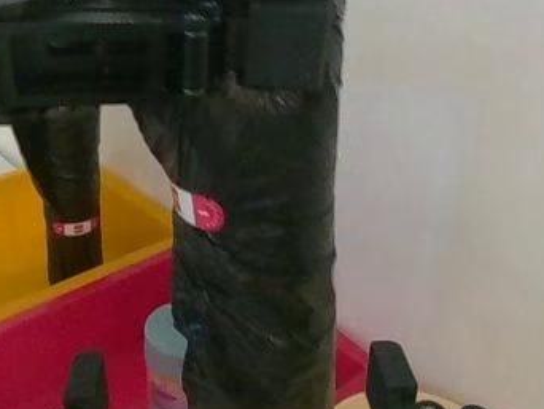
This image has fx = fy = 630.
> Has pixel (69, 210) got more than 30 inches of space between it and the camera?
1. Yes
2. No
2
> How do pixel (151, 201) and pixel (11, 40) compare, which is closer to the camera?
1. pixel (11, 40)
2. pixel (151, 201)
1
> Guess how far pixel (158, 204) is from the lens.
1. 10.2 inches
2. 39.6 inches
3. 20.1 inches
3
